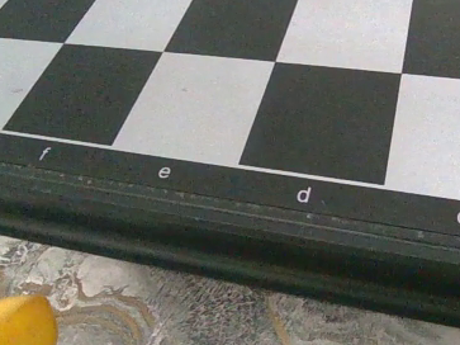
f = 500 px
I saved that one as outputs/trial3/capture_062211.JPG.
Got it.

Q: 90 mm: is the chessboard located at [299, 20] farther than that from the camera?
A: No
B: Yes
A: B
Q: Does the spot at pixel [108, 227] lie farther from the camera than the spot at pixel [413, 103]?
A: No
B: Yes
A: B
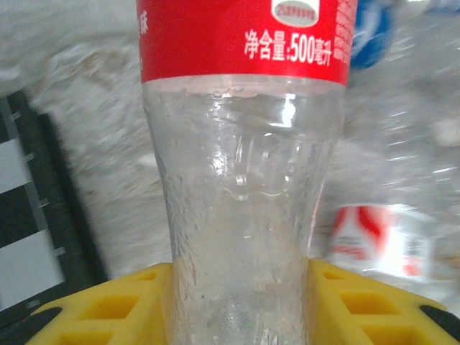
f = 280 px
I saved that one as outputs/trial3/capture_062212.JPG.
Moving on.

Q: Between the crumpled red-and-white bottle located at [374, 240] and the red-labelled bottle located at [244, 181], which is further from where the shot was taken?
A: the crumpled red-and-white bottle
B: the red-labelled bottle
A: A
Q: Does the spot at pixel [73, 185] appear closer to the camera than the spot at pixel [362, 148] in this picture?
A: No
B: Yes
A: B
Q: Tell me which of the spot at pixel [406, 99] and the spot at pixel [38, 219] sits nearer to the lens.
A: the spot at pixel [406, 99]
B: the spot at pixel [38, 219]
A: B
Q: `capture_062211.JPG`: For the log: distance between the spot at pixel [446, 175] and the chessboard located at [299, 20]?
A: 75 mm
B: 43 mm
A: A
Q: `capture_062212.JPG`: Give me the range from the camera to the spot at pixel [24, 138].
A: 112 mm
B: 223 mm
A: B
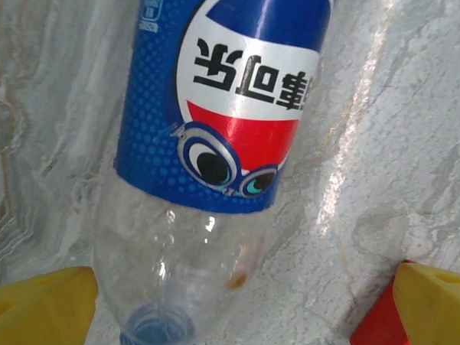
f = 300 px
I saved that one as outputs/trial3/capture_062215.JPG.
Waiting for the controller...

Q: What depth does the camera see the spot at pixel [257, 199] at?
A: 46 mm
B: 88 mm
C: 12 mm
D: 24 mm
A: B
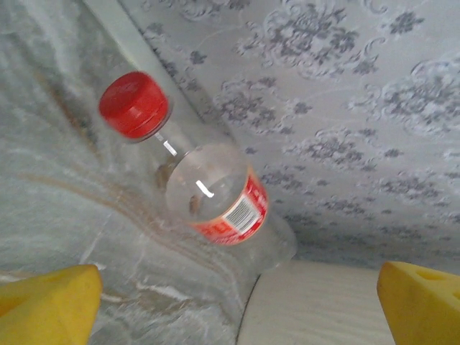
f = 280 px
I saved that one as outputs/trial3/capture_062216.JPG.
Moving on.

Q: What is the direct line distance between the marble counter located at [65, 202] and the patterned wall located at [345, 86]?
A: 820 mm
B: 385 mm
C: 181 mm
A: C
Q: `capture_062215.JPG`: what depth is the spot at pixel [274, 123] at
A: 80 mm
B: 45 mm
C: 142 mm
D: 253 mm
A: A
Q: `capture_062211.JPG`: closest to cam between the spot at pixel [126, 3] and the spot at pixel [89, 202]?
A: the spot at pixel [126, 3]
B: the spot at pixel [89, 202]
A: B
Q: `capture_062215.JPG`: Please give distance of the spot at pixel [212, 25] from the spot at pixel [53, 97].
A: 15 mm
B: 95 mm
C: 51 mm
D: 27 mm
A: B
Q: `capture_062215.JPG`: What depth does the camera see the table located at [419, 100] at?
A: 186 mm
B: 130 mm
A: B
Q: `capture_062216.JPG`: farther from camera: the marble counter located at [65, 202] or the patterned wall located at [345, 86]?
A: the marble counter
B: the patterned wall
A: B
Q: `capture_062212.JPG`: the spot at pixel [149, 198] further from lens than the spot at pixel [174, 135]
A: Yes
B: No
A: A
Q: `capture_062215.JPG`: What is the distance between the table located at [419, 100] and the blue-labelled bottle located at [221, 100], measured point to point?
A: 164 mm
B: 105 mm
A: B
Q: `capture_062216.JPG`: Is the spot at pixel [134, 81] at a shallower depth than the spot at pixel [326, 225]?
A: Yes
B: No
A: A
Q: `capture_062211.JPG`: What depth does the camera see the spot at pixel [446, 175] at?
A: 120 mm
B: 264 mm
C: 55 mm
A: A
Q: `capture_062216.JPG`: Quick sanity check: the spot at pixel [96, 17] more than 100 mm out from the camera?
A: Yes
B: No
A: A
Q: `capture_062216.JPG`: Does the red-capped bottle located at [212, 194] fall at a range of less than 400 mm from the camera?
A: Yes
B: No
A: A
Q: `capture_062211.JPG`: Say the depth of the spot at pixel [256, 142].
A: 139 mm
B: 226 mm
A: A
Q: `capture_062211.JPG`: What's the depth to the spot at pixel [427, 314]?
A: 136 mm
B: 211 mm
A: A
